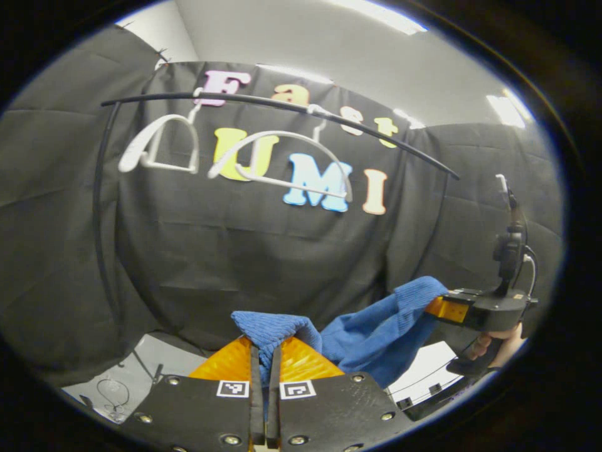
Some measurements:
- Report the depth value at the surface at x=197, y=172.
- 33.0 inches
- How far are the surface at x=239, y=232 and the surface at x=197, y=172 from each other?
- 15.7 inches
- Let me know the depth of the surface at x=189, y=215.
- 33.4 inches
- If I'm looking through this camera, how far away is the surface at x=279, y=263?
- 40.1 inches
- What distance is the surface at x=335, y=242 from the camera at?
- 43.7 inches
